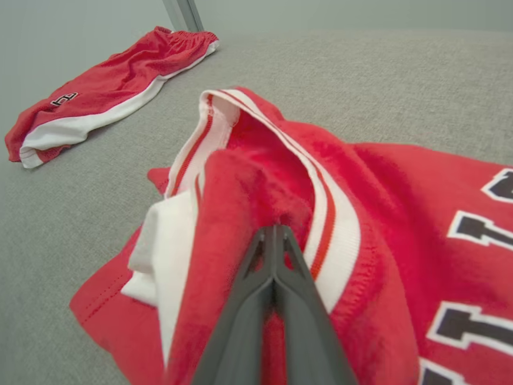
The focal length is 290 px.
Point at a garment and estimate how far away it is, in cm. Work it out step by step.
Position in the image: (117, 86)
Edge pixels: (9, 154), (205, 31)
Size in pixels = √((205 - 9)² + (154 - 31)²) = 231 px
Actual size ≈ 27.9 cm
Distance = focal length · actual size / size in pixels = 290 · 27.9 / 231 = 35.0 cm
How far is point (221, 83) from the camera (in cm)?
30.3
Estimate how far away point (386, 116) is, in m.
0.197
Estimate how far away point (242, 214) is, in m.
0.105
